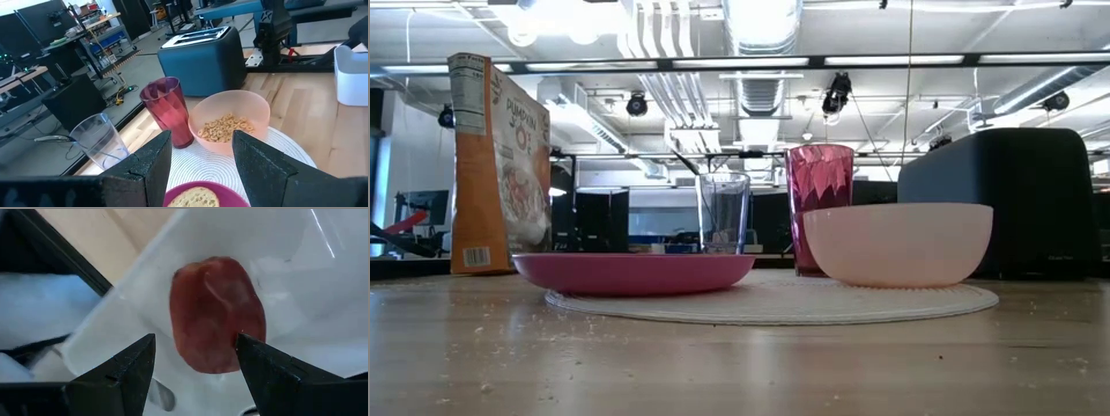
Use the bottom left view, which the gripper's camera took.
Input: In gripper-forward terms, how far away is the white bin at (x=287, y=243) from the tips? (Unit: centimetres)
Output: 4.4
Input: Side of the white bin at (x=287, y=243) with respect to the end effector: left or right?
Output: right
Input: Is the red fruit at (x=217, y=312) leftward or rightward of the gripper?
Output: right
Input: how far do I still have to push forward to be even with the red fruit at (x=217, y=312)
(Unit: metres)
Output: 0.015
